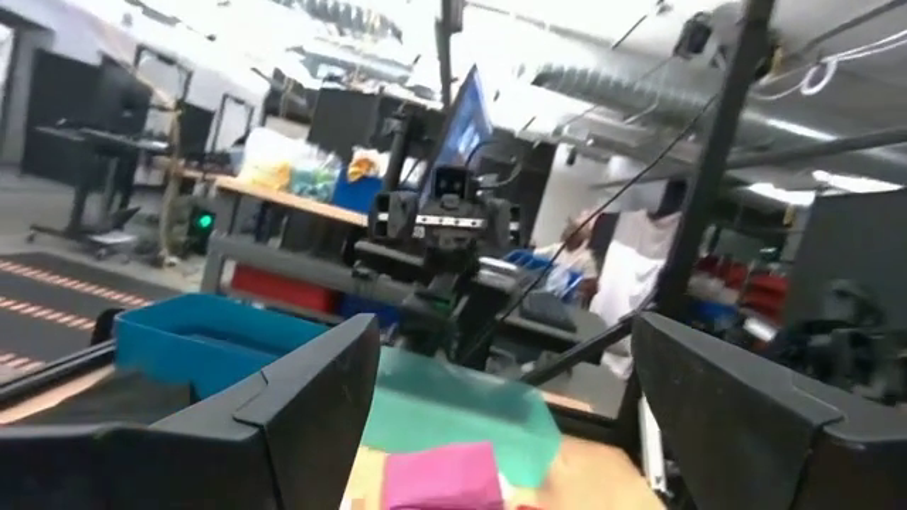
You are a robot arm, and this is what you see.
**Question:** Are my finger tips less than 10 inches off from the purple cloth seen at (442, 479)? (yes/no)
**Answer:** no

